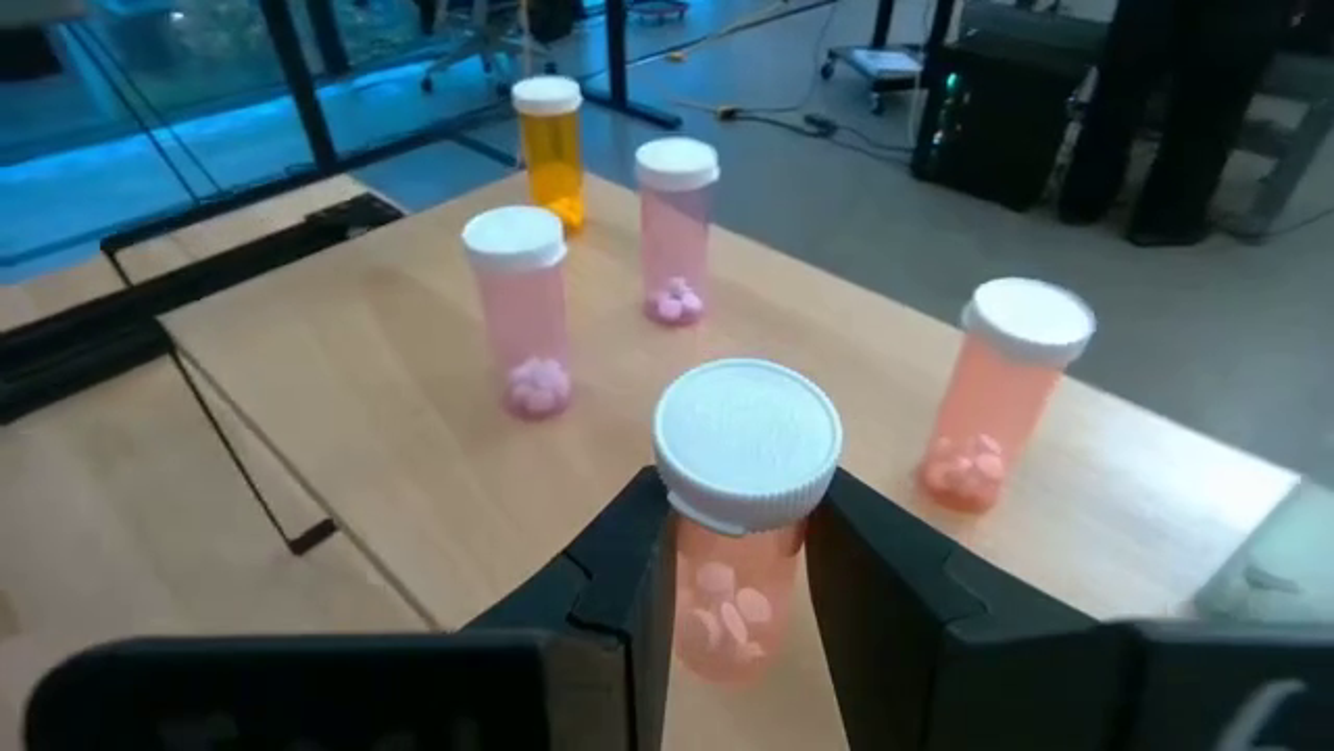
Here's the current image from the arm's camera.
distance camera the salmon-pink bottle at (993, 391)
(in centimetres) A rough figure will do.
Approximately 15 cm.
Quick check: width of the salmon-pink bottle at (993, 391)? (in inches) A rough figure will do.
Around 1 in across.
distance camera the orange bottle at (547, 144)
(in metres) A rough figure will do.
About 0.27 m.
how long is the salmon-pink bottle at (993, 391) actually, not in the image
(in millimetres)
64 mm end to end.
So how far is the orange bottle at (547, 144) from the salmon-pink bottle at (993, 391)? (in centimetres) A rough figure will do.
~20 cm
